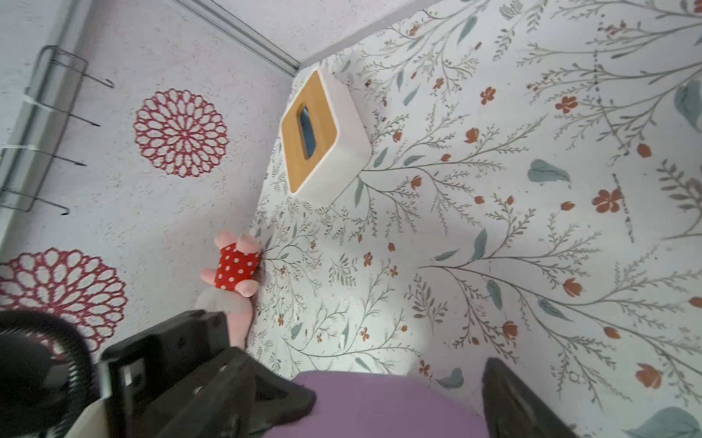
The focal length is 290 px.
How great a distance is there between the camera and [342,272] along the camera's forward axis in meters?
0.395

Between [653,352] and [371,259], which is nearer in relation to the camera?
[653,352]

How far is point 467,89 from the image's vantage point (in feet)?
0.994

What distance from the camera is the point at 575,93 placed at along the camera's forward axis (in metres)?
0.222

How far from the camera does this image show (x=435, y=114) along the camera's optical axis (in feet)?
1.083

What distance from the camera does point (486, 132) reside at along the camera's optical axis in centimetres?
27.5

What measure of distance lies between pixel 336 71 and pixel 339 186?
23.7 centimetres

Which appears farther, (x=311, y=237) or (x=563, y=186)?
(x=311, y=237)

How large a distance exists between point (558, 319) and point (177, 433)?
229 mm

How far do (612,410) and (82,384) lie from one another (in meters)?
0.314

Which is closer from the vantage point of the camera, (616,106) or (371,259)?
(616,106)

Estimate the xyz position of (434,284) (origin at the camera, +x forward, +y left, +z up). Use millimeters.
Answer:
(283, -82, -60)

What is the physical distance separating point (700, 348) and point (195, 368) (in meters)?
0.288

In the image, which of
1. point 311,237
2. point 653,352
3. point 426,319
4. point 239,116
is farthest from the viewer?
point 239,116

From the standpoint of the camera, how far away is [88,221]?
57.0 centimetres

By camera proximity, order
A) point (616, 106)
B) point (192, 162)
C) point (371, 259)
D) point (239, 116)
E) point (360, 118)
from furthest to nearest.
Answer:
point (239, 116)
point (192, 162)
point (360, 118)
point (371, 259)
point (616, 106)

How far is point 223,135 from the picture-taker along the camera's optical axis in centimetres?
68.5

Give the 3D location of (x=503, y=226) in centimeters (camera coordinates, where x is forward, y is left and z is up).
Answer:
(24.5, -13.1, -0.6)

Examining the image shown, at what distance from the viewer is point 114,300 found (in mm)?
611

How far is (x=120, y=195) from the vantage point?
59.2cm

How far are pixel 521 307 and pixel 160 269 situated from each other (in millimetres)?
686

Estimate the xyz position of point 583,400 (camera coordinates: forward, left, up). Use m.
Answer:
(0.182, -0.149, -0.108)

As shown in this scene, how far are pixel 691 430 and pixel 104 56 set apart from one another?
83.0 centimetres
